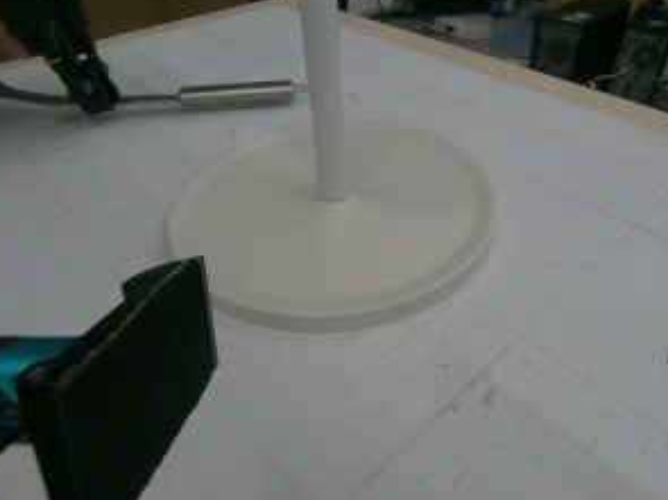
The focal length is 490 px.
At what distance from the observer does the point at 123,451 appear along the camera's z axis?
0.07 meters

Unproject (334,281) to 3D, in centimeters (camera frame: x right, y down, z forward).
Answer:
(0.1, 1.7, 26.2)

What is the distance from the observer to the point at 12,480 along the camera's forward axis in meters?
0.21

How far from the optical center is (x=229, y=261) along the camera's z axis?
0.927 feet

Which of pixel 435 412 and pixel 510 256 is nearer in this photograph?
pixel 435 412

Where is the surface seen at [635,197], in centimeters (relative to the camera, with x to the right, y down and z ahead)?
(20.3, -3.5, 31.1)

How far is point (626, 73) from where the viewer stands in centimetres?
154.1

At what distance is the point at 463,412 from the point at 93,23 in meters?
2.01

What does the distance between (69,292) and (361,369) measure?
0.17 m

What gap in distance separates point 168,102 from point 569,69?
4.842ft

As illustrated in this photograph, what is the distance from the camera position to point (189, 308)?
8.6 cm

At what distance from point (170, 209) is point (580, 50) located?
1.58 metres

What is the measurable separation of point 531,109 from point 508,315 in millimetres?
249

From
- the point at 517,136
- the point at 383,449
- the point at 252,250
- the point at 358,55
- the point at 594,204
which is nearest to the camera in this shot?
the point at 383,449

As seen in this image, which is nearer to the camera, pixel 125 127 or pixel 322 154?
pixel 322 154

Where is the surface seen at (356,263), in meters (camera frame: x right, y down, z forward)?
(0.013, 0.007, 0.270)

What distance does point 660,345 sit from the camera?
0.22m

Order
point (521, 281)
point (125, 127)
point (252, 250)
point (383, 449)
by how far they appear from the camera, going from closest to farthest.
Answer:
point (383, 449)
point (521, 281)
point (252, 250)
point (125, 127)

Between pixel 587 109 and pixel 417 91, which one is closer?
pixel 587 109

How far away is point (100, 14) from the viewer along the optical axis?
1.80 metres

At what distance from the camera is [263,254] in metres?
0.28

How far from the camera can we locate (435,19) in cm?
270.5

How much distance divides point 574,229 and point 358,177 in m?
0.14
